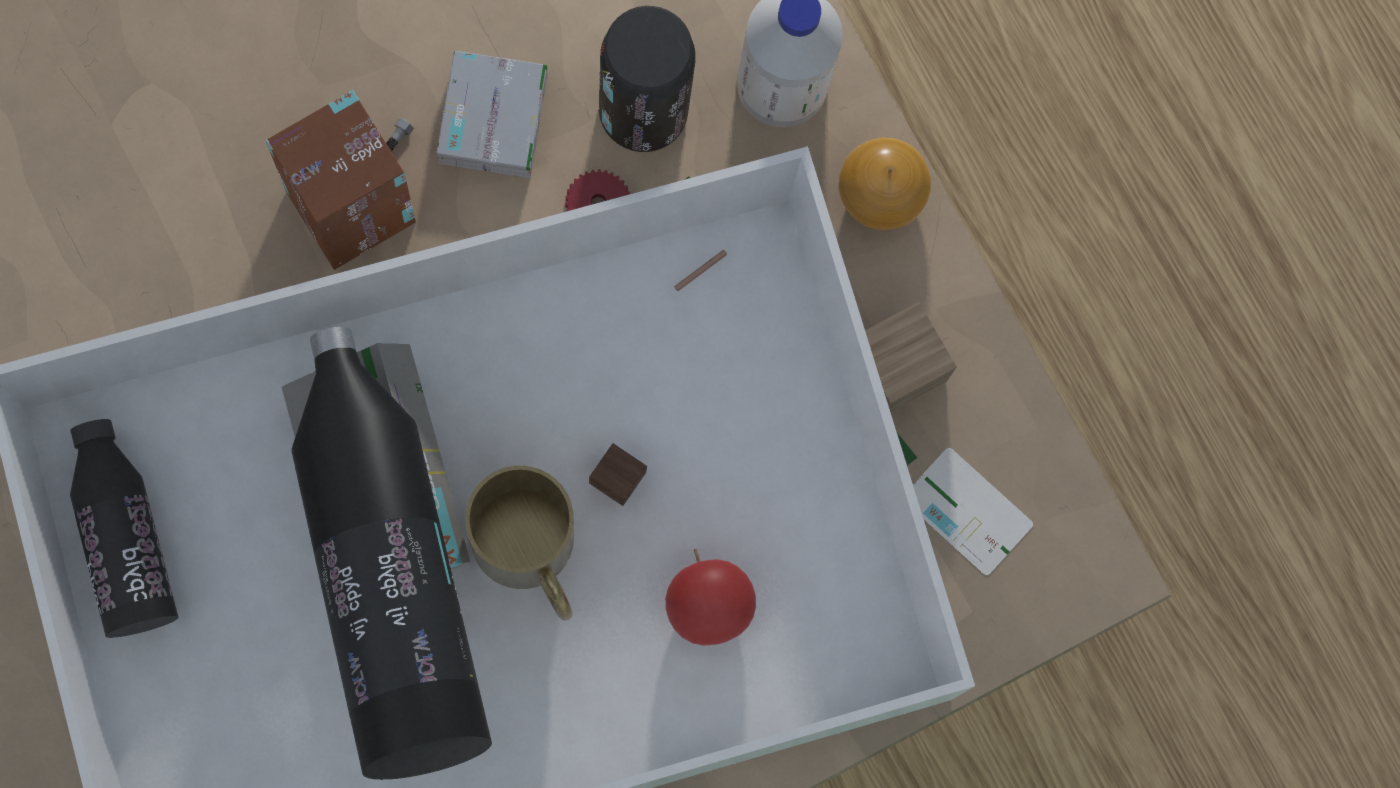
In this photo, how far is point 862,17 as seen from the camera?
2738 millimetres

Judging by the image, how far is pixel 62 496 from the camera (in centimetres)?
193.6

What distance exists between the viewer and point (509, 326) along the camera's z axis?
1.976 m

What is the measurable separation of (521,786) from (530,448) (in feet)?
0.812

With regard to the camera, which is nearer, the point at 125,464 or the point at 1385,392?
the point at 125,464

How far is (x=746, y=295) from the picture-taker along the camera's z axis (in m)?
1.989

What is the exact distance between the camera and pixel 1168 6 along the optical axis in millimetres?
2756

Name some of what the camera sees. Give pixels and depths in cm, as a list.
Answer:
- bottle (788,60): 189.4 cm
- mug (522,531): 194.3 cm

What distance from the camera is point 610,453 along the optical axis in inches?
76.00

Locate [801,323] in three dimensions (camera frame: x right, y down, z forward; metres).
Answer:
(0.076, -0.053, 1.987)

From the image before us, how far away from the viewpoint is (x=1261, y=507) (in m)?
2.657

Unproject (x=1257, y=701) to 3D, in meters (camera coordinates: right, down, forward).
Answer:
(0.551, 0.304, 2.619)

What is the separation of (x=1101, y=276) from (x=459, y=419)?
95.0 cm

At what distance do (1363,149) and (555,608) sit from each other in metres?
1.216

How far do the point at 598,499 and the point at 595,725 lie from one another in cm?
16.6

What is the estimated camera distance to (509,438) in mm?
1960

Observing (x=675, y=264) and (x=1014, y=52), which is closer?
(x=675, y=264)
